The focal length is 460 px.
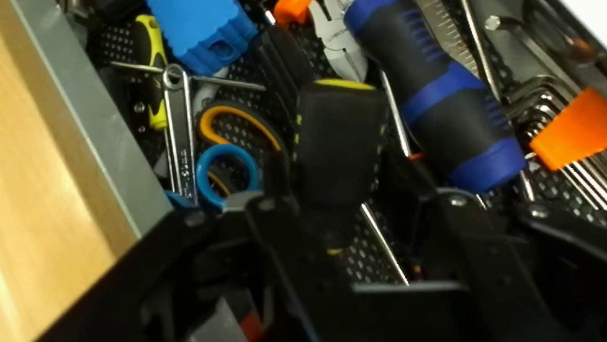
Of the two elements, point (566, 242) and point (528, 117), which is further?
point (528, 117)

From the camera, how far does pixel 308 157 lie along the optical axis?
0.154 metres

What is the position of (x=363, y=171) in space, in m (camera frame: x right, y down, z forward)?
(0.020, 0.000, 0.157)

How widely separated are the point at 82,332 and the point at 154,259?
2.4 cm

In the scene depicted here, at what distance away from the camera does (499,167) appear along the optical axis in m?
0.236

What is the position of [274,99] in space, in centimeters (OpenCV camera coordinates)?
(-1.8, -4.5, 28.6)

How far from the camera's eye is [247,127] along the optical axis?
29.0cm

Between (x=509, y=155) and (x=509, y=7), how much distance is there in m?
0.095

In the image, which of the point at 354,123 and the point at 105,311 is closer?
the point at 105,311

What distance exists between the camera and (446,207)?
122 mm

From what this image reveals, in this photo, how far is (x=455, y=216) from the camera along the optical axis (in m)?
0.117

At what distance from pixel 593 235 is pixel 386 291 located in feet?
0.182

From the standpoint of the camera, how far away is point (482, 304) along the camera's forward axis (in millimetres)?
86

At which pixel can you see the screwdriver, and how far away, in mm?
(340, 143), 153 mm

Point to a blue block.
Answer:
(199, 9)

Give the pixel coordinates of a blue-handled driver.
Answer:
(429, 86)

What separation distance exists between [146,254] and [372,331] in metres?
0.055

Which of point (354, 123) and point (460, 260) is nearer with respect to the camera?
point (460, 260)

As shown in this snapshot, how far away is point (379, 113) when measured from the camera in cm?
15.1

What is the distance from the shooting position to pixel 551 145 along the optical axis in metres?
0.254
